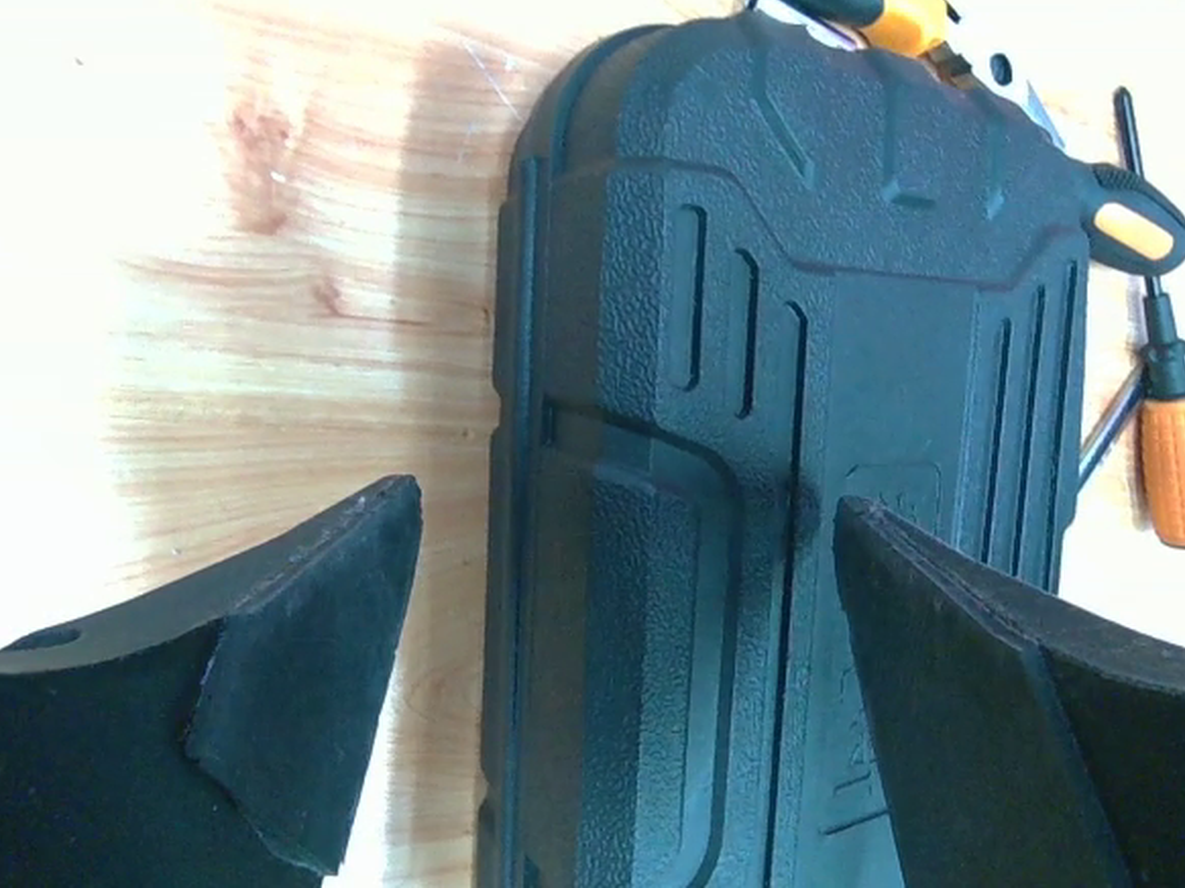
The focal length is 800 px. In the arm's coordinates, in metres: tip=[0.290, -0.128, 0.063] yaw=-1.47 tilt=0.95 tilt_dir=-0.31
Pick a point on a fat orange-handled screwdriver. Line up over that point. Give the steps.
Fat orange-handled screwdriver: at (1177, 451)
Going straight down, the gripper lands at: (623, 505)
Error right in the image ≈ 0.272 m
Error up in the image ≈ 0.001 m
Image right, in the arm's axes = (cos(yaw), sin(yaw)) = (cos(-1.47), sin(-1.47)) = (0.101, -0.995)
Image up, in the arm's axes = (-sin(yaw), cos(yaw)) = (0.995, 0.101)
Move = error right * image right + error up * image up = 0.272 * (0.101, -0.995) + 0.001 * (0.995, 0.101) = (0.028, -0.271) m
Target = tip + move = (0.290, -0.128) + (0.028, -0.271) = (0.318, -0.399) m
Length of the move = sqrt(0.028^2 + (-0.271)^2) = 0.272 m
Lined up before moving (within 0.02 m)? 0.272 >= 0.02, so no
